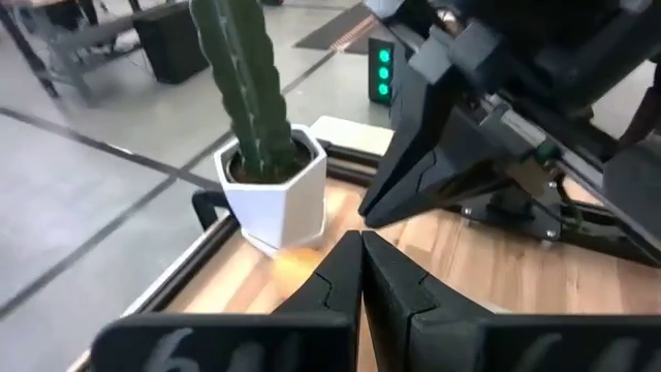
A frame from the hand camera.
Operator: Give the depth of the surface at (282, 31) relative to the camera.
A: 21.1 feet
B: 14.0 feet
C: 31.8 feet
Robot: B
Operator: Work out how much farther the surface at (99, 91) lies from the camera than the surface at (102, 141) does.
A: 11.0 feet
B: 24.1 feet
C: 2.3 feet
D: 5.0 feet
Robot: C
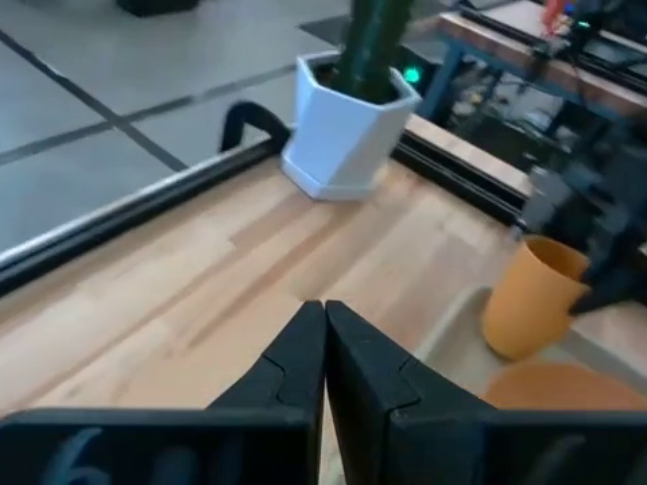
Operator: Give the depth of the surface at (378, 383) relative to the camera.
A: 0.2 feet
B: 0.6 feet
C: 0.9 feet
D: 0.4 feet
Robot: A
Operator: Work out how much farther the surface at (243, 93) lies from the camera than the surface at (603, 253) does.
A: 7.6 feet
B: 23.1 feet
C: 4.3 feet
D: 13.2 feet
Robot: A
